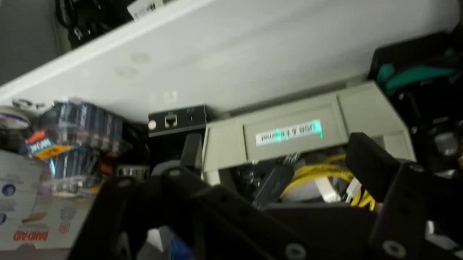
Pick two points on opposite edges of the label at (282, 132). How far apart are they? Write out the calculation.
True span ≈ 7.2 cm
Edges: (255, 136), (321, 128)
Apparent span = sqrt((321 - 255)^2 + (136 - 128)^2) = 66 px
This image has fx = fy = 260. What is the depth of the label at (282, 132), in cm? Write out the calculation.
Distance = focal length * true span / apparent span = 260 * 7.2 / 66 = 28.4 cm
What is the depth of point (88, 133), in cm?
29.7
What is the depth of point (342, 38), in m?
0.260
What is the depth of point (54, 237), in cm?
32.8
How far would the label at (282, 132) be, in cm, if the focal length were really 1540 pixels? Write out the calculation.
Distance = focal length * true span / apparent span = 1540 * 7.2 / 66 = 168.0 cm
